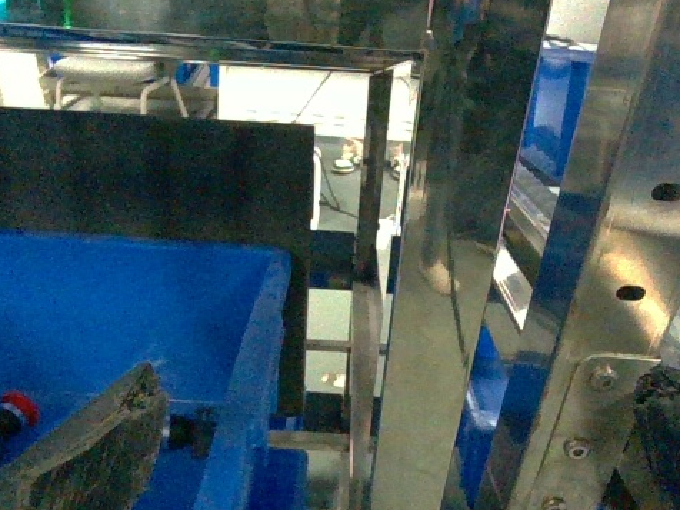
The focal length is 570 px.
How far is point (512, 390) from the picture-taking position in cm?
32.1

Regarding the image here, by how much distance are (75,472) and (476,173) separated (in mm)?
154

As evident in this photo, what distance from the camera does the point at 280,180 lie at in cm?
48.3

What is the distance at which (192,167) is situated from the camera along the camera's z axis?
48.1 centimetres

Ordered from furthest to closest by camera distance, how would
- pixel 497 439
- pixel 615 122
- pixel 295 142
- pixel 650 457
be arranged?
pixel 295 142
pixel 497 439
pixel 615 122
pixel 650 457

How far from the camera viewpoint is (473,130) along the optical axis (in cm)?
18.5

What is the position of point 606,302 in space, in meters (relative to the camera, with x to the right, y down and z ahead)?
(0.117, 0.021, 0.250)

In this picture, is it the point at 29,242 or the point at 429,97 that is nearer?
the point at 429,97

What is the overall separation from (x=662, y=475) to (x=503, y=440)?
0.25 meters

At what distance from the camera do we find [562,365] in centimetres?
27.2

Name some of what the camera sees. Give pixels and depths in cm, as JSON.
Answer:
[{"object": "steel shelf post", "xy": [636, 185], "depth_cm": 22.2}]

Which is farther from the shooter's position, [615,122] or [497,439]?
[497,439]

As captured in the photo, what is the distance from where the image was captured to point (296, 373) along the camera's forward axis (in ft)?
1.78

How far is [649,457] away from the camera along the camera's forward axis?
10.2cm

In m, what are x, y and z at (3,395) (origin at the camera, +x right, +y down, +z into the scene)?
(-0.293, 0.122, 0.500)

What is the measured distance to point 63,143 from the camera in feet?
1.57

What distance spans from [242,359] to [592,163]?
8.91 inches

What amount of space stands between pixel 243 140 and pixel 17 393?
29.6 centimetres
